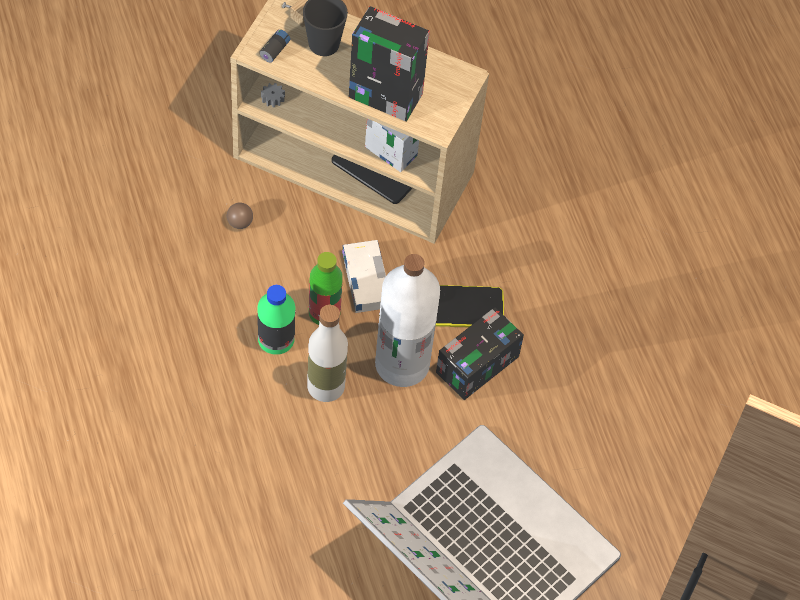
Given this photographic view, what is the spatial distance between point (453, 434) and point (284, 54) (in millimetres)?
657

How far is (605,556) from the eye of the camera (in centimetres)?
312.9

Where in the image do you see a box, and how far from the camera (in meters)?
(364, 274), 3.340 meters

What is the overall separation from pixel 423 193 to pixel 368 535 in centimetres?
62.8

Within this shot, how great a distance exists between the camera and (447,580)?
299.6cm

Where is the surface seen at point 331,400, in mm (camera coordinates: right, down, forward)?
(-109, 159, 3247)

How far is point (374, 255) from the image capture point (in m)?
3.359

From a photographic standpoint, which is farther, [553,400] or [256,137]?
[256,137]

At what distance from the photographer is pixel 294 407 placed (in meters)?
3.241

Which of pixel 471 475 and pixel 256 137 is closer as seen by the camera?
pixel 471 475

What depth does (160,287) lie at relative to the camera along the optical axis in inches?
131.39

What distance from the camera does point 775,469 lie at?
2377 millimetres

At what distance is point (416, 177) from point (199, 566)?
2.341 ft

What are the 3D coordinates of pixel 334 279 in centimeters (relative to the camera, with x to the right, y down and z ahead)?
(-10.3, -3.2, 321.2)

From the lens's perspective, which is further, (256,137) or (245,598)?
(256,137)

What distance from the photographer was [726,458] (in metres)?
2.407

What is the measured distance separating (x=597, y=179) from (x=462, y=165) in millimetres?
272

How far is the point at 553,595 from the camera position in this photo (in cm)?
309.1
